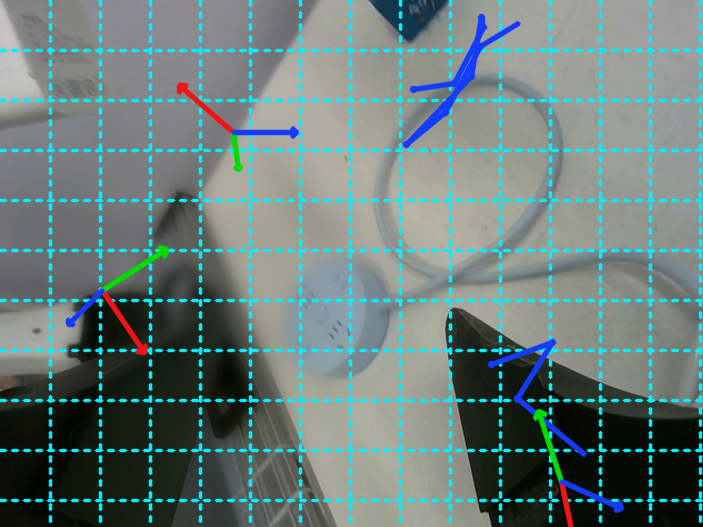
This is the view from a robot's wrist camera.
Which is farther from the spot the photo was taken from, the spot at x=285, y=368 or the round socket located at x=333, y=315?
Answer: the spot at x=285, y=368
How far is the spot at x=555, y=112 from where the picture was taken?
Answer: Around 29.7 centimeters.
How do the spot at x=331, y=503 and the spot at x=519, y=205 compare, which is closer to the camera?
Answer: That's the spot at x=519, y=205.
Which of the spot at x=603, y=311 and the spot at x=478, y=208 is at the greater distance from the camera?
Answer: I'd go with the spot at x=478, y=208.
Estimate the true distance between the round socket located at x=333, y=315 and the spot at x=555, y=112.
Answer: ~22.4 centimeters
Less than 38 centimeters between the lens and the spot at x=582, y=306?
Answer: yes
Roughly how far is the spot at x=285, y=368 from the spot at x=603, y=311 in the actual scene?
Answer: Approximately 28.8 centimeters.
